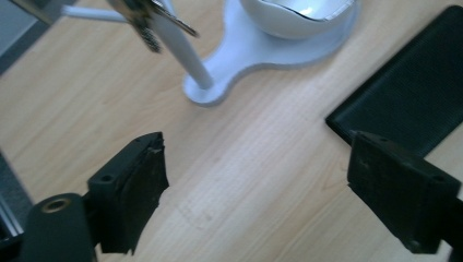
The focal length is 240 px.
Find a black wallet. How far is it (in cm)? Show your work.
Position in the image: (404, 106)
Edges: (389, 60), (452, 129)
Span in the image = √((452 - 389)² + (129 - 60)²) = 93 px
Physical span ≈ 9.3 cm
Distance from the camera = focal length × physical span / span in the image = 240 × 9.3 / 93 = 24.0 cm
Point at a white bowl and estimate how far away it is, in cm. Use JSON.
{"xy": [293, 19], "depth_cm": 22.2}
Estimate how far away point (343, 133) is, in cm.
25.4
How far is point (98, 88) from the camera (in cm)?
34.2
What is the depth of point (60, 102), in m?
0.350
